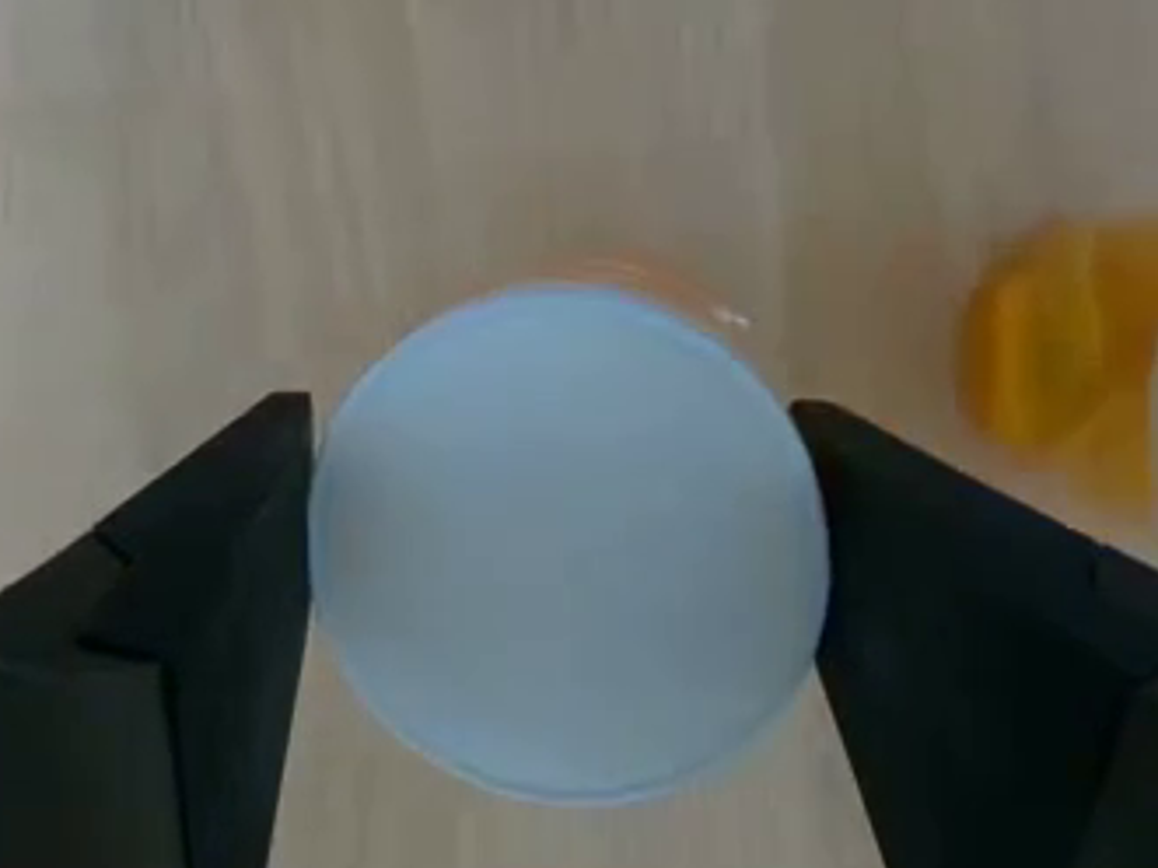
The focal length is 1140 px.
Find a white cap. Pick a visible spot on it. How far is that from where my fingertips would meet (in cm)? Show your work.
Where the fingertips would meet: pixel (566, 471), depth: about 11.0 cm
White cap: pixel (565, 491), depth: about 9.3 cm
Ahead = object depth - fingertip depth = 9.3 - 11.0 = -1.7 cm
Right of the fingertips: about -0.2 cm
Down from the fingertips: about -0.1 cm
Straight-line distance = sqrt(ahead^2 + right^2 + down^2) = sqrt((-1.7)^2 + (-0.2)^2 + (-0.1)^2) = 1.7 cm
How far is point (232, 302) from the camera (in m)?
0.218
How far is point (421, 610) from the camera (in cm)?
9.4
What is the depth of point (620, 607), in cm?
9.3
